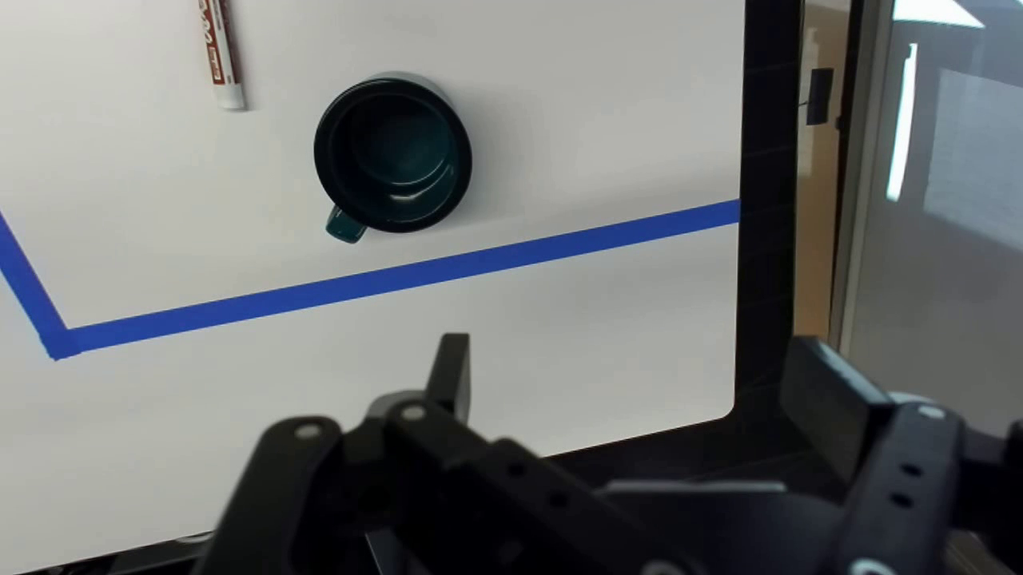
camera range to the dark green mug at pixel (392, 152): 46.7cm
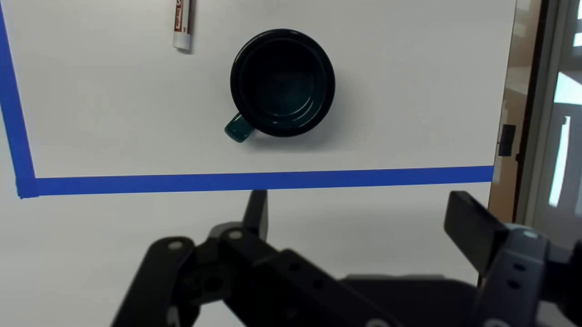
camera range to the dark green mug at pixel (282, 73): 40.0cm
